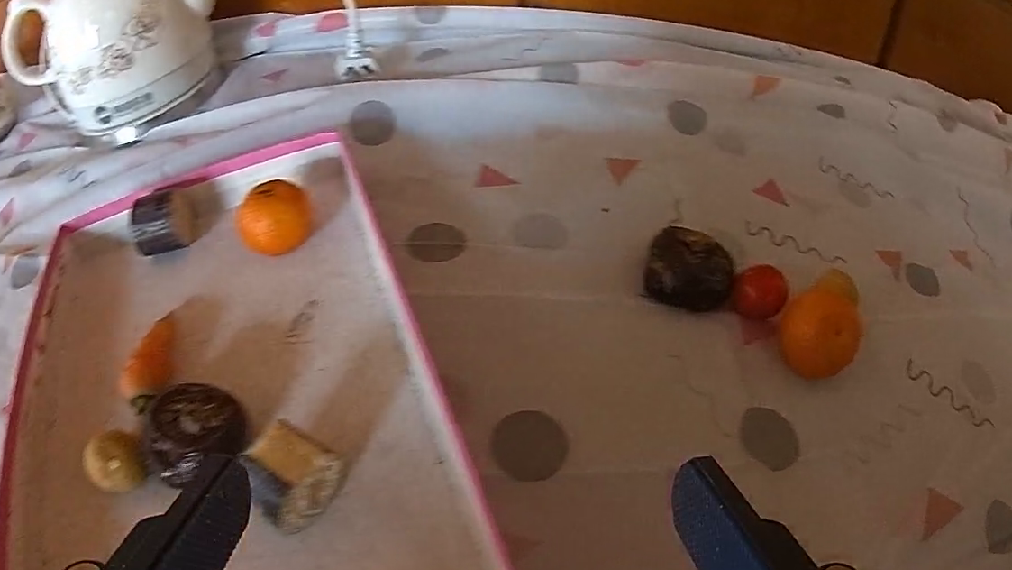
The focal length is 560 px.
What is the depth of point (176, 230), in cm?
27.4
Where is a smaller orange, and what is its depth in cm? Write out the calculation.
Position in the image: (271, 221)
Edge pixels: (273, 179), (273, 255)
Apparent size = 255 - 179 = 76 px
Physical size ≈ 3.9 cm
Distance = focal length * physical size / apparent size = 560 * 3.9 / 76 = 28.7 cm
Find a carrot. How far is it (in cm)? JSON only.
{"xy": [146, 372], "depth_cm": 21.3}
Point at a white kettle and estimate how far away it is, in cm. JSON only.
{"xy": [126, 17], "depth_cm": 33.8}
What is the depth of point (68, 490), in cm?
19.2
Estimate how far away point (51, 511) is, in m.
0.184
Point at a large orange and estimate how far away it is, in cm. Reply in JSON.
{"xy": [822, 330], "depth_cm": 20.9}
